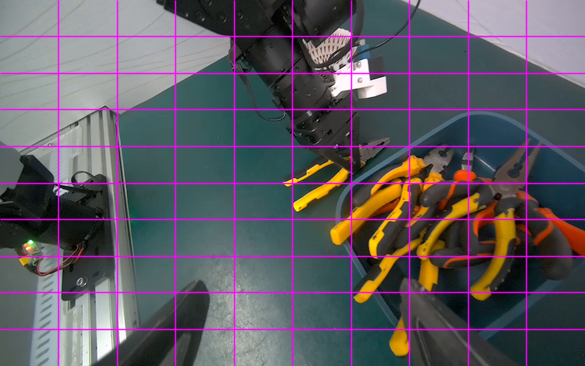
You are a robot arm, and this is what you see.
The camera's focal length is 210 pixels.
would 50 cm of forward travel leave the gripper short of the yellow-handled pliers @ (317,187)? no
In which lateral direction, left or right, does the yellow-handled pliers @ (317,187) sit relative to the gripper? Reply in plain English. Looks like right.
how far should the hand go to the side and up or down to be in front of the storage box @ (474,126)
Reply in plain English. That's 22.0 cm right and 2.7 cm up.
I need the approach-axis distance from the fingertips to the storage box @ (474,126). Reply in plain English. Close to 19.7 cm.
